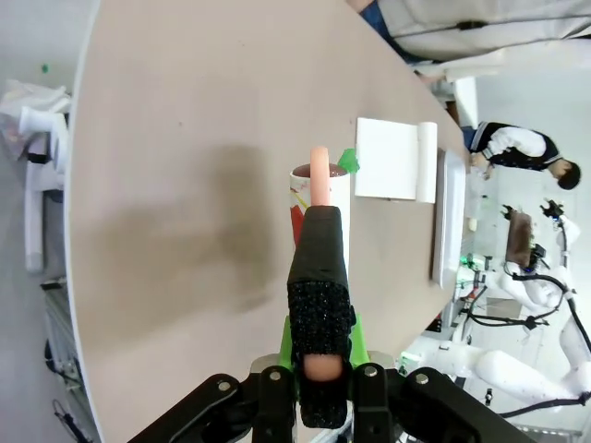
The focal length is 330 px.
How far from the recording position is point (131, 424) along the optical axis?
0.197 metres

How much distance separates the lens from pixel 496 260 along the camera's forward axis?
2.819 meters

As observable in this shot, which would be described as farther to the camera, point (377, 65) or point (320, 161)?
point (377, 65)

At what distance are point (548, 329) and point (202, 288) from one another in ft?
13.241

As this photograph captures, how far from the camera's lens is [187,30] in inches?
8.27

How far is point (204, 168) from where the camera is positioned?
240 mm

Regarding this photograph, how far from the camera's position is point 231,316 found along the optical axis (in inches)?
10.80

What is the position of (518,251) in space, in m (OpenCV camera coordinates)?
(0.698, 0.078, 0.888)

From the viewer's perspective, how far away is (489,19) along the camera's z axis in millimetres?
476

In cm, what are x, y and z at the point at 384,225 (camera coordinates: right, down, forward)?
(14.1, -0.1, 51.8)

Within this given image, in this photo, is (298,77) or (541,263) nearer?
(298,77)

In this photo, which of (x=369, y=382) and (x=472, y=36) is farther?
(x=472, y=36)

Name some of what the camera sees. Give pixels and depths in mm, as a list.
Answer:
- lint roller (322, 189): 173 mm

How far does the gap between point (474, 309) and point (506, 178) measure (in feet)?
5.658

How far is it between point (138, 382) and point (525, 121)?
13.552 feet

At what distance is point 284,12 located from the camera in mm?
292

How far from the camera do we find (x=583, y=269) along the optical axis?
2630 mm

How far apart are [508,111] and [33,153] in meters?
4.154
